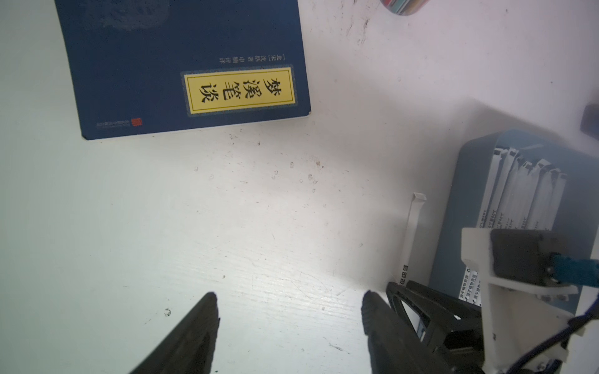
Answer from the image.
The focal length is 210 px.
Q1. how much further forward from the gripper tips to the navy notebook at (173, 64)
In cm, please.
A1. roughly 13.2 cm

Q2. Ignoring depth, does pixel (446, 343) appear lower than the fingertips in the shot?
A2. yes

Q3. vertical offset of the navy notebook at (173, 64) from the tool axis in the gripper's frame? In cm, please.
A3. 9.3 cm up

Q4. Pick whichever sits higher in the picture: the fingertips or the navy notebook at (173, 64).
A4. the navy notebook at (173, 64)

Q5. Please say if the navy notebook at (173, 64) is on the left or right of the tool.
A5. left

